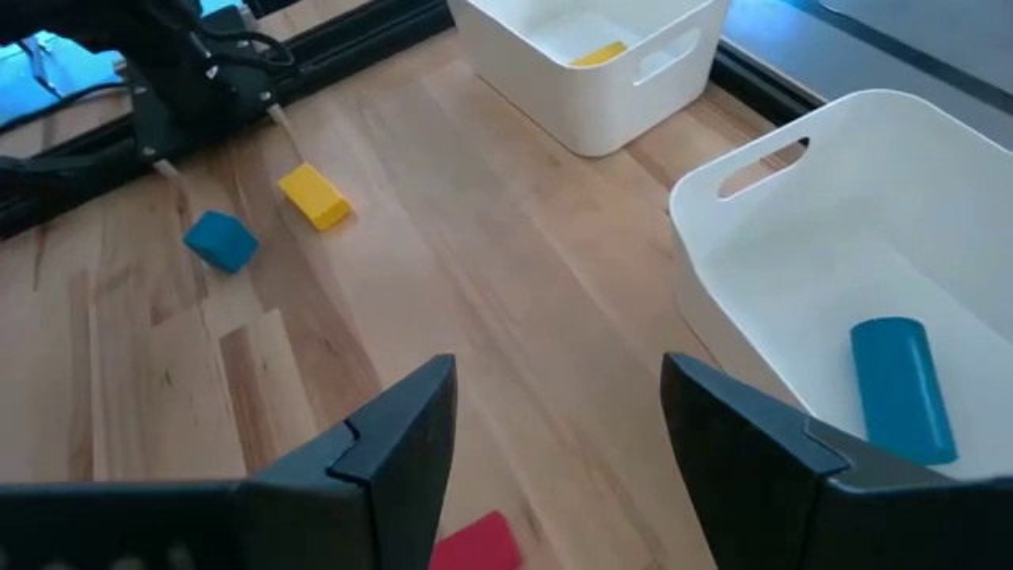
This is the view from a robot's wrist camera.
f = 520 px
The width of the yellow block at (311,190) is 3.0 centimetres.
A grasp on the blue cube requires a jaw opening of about 4.2 centimetres.
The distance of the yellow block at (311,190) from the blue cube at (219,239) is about 7.3 centimetres.
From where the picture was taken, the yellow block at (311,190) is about 39.0 centimetres away.
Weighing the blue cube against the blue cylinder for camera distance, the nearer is the blue cylinder.
